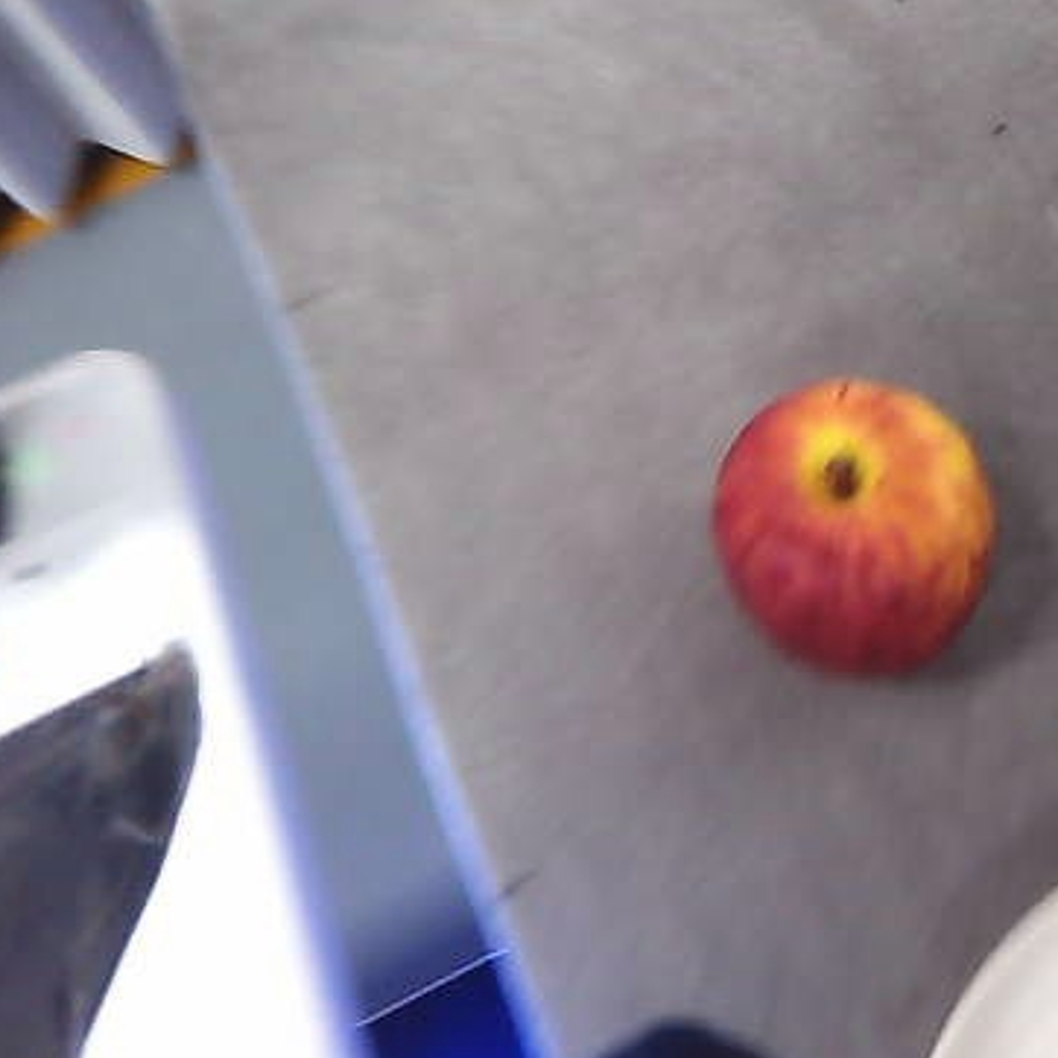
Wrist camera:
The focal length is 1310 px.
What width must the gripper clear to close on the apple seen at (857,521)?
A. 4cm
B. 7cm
B.
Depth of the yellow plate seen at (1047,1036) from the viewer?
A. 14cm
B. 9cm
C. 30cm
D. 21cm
C.
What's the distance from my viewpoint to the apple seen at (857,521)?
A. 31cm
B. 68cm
A.
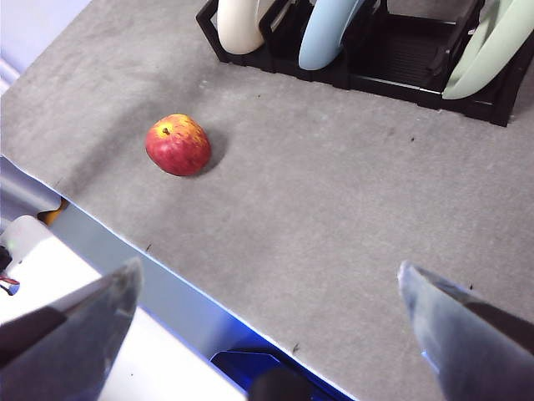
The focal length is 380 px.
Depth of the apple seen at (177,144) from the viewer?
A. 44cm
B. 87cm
A.
